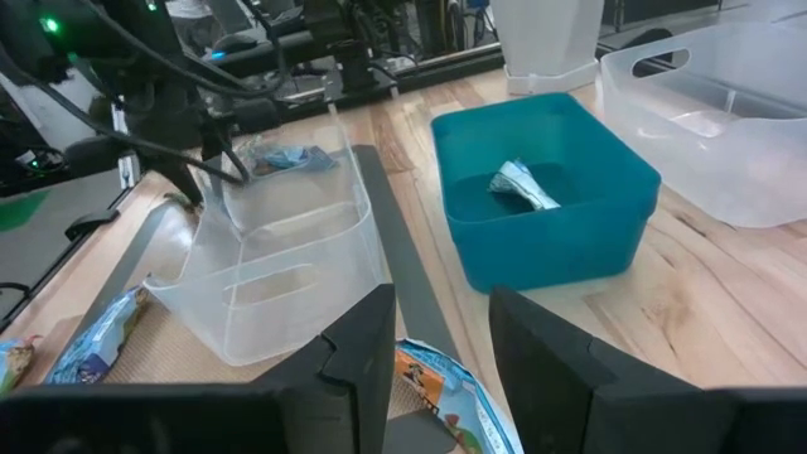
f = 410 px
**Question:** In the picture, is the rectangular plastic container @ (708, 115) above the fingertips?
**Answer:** Yes.

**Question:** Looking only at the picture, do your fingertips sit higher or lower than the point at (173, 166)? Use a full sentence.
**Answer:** In the picture, the fingertips appear lower than the point at (173, 166).

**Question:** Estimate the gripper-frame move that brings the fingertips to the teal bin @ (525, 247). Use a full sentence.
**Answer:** The gripper should go 0.062 m to the right, 0.043 m down and 0.134 m forward.

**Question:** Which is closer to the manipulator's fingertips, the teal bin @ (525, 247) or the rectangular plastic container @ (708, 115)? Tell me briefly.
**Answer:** Pretty sure it's the teal bin.

